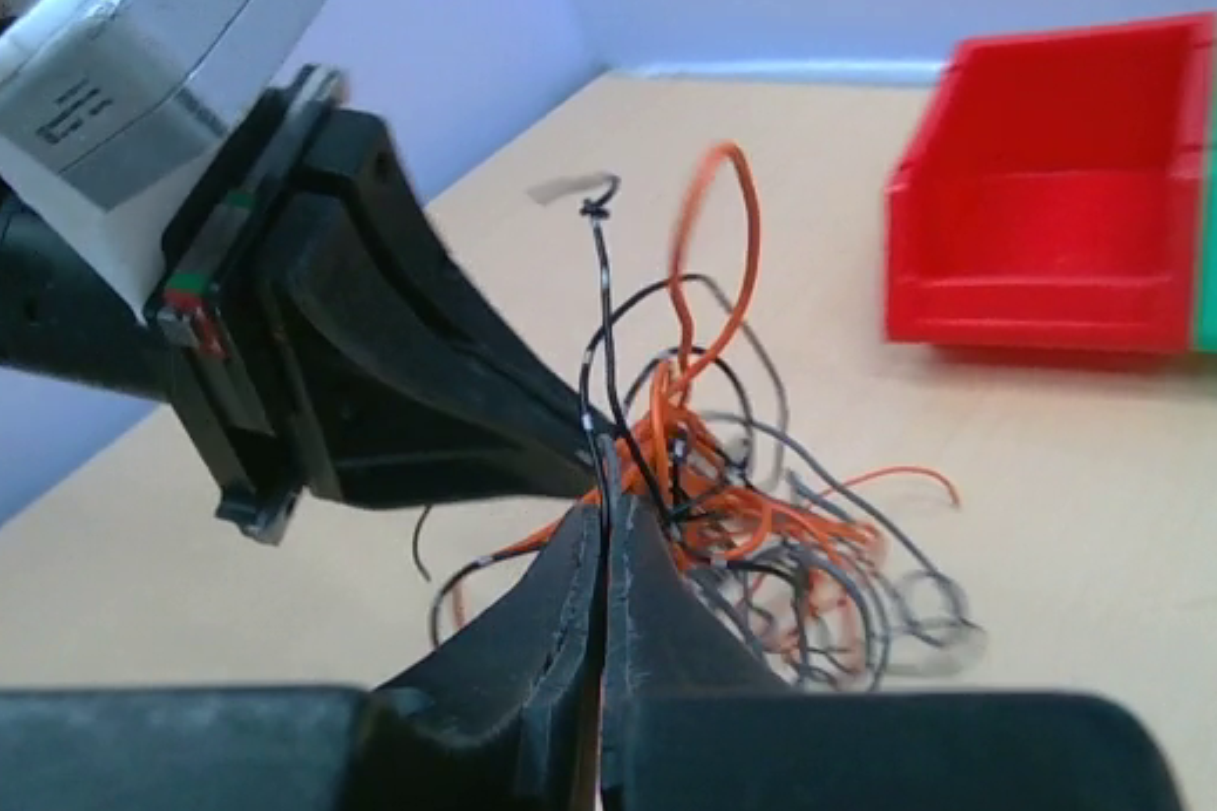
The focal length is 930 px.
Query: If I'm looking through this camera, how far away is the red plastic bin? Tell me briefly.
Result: Close to 0.486 meters.
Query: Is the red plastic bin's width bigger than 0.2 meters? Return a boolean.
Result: false
